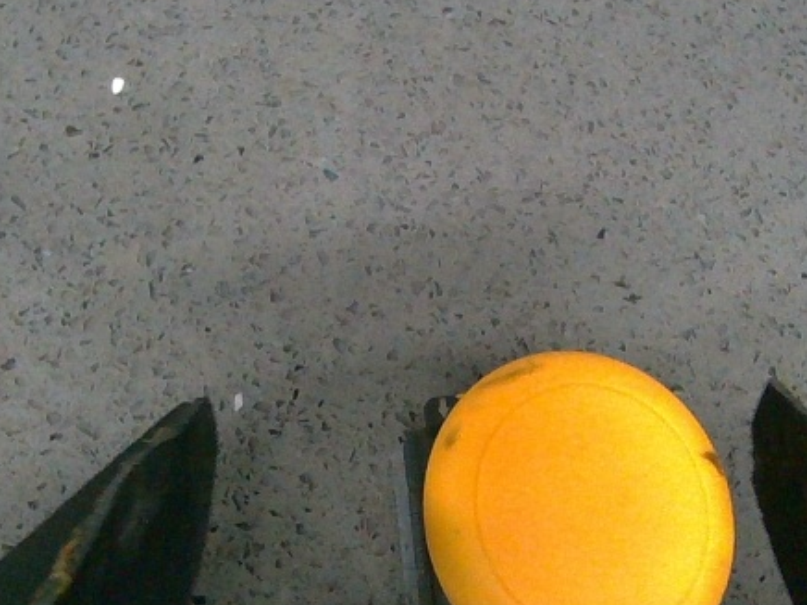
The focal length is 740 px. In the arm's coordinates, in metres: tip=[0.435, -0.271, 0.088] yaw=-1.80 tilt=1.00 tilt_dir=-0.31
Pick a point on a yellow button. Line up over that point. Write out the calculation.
Yellow button: at (578, 504)
Where the gripper would land: (467, 416)
Gap right in the picture ≈ 0.011 m
Gap up in the picture ≈ -0.013 m
Picture right, in the arm's axes = (cos(yaw), sin(yaw)) = (cos(-1.80), sin(-1.80)) = (-0.227, -0.974)
Picture up, in the arm's axes = (-sin(yaw), cos(yaw)) = (0.974, -0.227)
Move = gap right · picture right + gap up · picture up = 0.011 · (-0.227, -0.974) + (-0.013) · (0.974, -0.227) = (-0.015, -0.008) m
Target = tip + move = (0.435, -0.271) + (-0.015, -0.008) = (0.420, -0.279) m
Length of the move = √((-0.015)² + (-0.008)²) = 0.017 m
Already lined up (within 0.02 m)? 0.017 < 0.02, so yes
